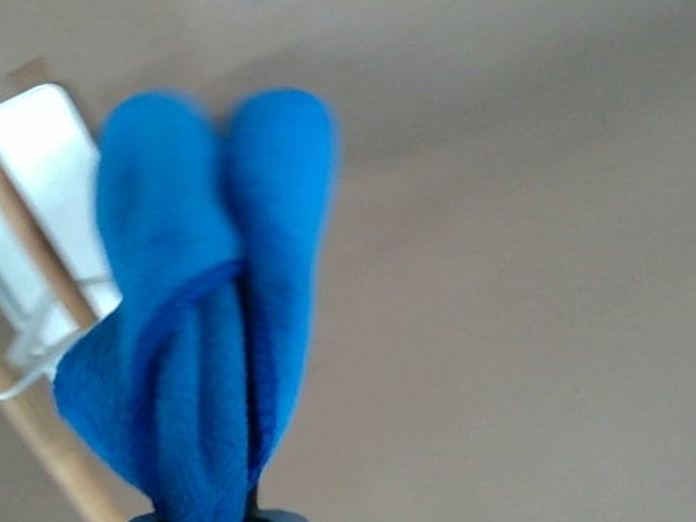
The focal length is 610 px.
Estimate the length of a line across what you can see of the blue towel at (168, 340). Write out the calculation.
Actual size ≈ 5.9 cm
Edge pixels: (95, 326), (303, 366)
Apparent size = √((303 - 95)² + (366 - 326)²) = 212 px
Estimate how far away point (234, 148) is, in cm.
26.1
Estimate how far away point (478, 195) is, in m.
0.435
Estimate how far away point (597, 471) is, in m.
0.534
